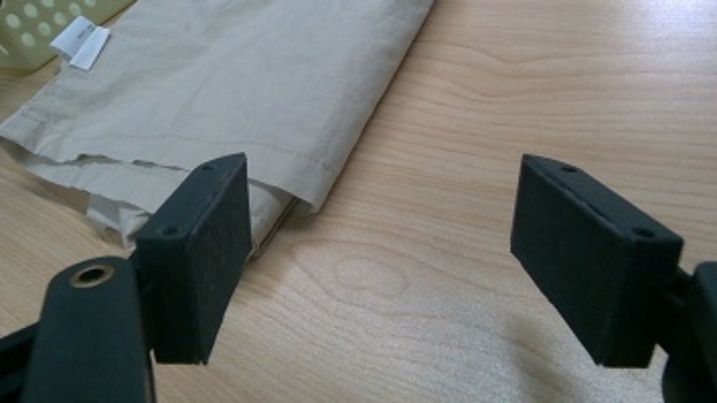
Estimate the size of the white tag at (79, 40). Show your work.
Physical size ~ 2.6 cm
Endpoints: (69, 61), (89, 21)
Apparent size = sqrt((89 - 69)**2 + (61 - 21)**2) = 45 px
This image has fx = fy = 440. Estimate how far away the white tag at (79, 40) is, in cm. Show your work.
Depth = focal length * physical size / apparent size = 440 * 2.6 / 45 = 25.4 cm
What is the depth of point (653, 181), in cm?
14.0
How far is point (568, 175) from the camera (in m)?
0.09
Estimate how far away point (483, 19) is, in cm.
23.2
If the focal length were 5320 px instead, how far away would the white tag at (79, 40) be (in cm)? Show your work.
Depth = focal length * physical size / apparent size = 5320 * 2.6 / 45 = 307.4 cm
